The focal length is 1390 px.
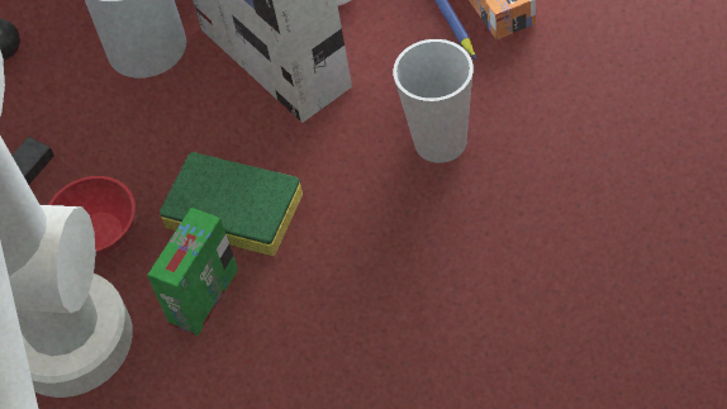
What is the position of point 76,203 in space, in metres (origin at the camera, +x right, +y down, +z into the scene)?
(-0.262, -0.001, 1.262)

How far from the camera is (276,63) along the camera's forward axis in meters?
1.26

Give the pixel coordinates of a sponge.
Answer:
(234, 199)

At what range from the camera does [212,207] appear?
4.036 ft

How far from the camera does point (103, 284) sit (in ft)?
3.89

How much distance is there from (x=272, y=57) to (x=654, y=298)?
0.40 meters

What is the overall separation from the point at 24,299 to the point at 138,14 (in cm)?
34.4

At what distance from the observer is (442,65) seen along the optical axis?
4.027 feet

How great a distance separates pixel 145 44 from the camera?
51.95 inches

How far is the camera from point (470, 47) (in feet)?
4.34

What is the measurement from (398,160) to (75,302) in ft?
1.12

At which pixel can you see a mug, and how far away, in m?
[138, 19], 1.290 m

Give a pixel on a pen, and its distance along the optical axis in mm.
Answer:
(446, 9), 1351 mm

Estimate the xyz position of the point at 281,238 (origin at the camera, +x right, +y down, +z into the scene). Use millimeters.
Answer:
(-72, 30, 1230)

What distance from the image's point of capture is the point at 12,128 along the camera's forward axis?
1339 millimetres

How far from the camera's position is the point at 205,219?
1.15 meters
